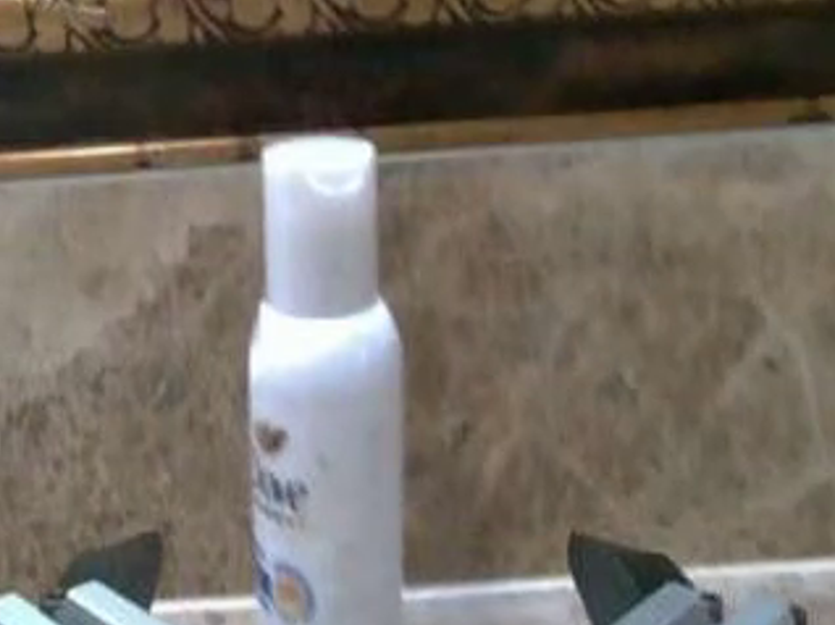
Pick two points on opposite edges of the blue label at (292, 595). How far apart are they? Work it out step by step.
True size ~ 1.6 cm
Endpoints: (258, 578), (316, 608)
Apparent size = sqrt((316 - 258)**2 + (608 - 578)**2) = 65 px
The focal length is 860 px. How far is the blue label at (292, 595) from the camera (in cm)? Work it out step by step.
Distance = focal length * true size / apparent size = 860 * 1.6 / 65 = 21.2 cm
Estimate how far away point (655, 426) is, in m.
0.30
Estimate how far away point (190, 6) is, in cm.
27.5
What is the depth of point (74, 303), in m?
0.30
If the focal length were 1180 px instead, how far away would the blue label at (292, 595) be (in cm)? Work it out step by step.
Distance = focal length * true size / apparent size = 1180 * 1.6 / 65 = 29.0 cm
